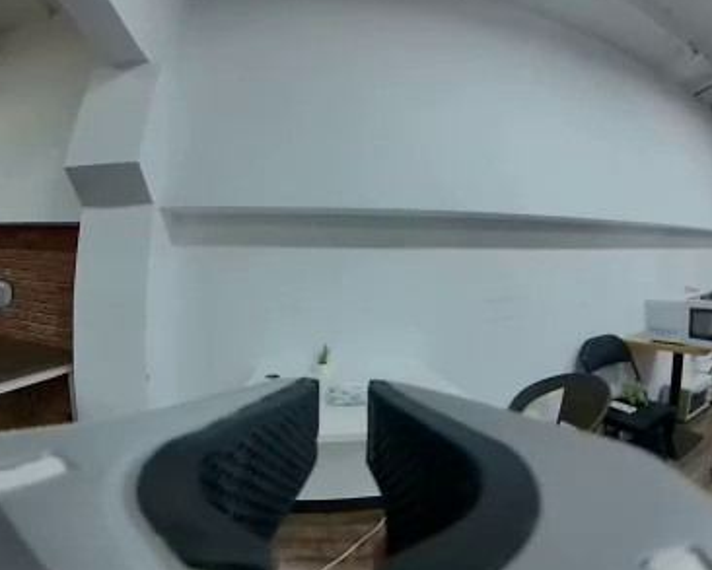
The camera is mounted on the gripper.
Q: How far does pixel 520,30 lie from the point of view of this shot? A rough figure will do.
A: 142 centimetres
Q: How far would I have to move to get from pixel 520,30 to pixel 518,255 in a straight line? A rough figure will do.
A: 159 centimetres
Q: Depth to pixel 594,211, please. A rough figure will do.
A: 143 centimetres
Q: Estimate the camera's range to pixel 368,154. A rough figure will do.
A: 124 centimetres
Q: what depth is pixel 518,255 at
A rough figure will do.
A: 153 centimetres
Q: How far into the scene is pixel 353,76, counting from the camera? A rough figure will do.
A: 124 centimetres
